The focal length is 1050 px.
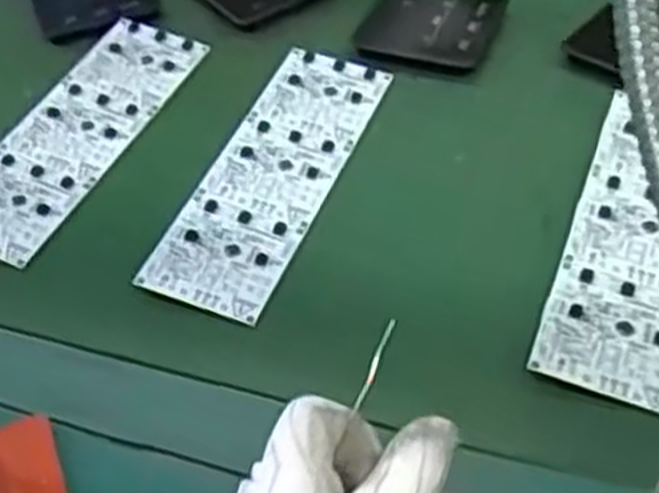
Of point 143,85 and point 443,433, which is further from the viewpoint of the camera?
point 143,85

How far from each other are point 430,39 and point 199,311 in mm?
252

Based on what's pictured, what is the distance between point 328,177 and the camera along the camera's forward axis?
0.590 metres

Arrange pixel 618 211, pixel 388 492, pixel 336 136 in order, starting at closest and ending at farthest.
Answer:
1. pixel 388 492
2. pixel 618 211
3. pixel 336 136

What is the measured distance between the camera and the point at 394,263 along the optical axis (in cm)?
54.9

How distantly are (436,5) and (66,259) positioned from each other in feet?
0.975

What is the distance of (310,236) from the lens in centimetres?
55.9

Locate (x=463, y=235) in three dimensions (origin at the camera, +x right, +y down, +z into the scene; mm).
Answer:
(72, -6, 563)

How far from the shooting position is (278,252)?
1.800 feet

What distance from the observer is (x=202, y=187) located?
0.576m

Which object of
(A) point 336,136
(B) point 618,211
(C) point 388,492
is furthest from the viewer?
(A) point 336,136

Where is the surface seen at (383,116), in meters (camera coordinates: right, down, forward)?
(0.032, -0.077, 0.624)

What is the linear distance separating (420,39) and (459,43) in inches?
0.99

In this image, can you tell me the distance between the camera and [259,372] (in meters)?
0.500

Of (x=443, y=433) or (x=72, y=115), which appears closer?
(x=443, y=433)

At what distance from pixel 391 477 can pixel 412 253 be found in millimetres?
217

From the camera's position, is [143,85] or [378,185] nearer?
[378,185]

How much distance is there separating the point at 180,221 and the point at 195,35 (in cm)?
18.3

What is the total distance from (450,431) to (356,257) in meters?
0.195

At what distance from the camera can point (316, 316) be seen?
20.58 inches

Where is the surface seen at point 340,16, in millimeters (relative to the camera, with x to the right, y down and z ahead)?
(7, -151, 689)

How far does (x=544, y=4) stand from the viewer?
0.685 m

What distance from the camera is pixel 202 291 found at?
528mm
